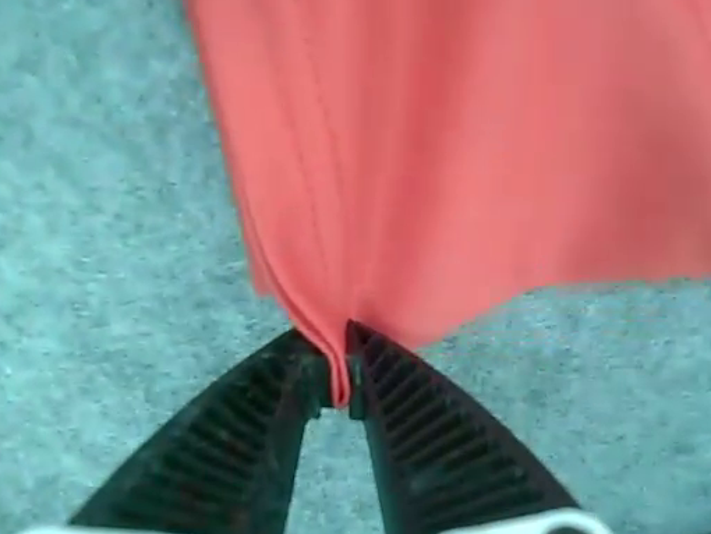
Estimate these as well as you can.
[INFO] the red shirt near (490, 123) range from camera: 5 in
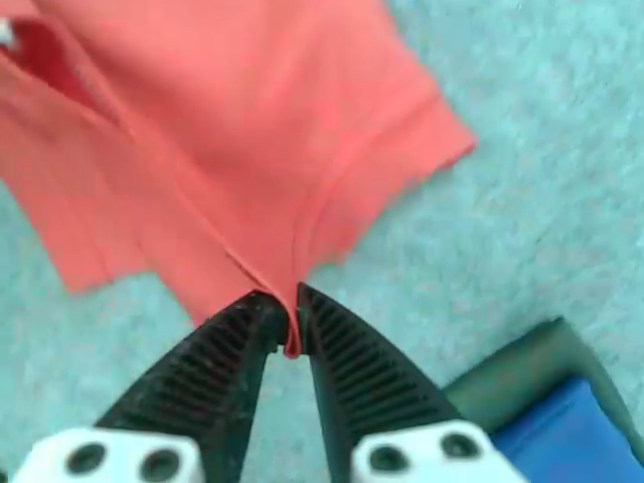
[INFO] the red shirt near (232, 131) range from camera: 7 in
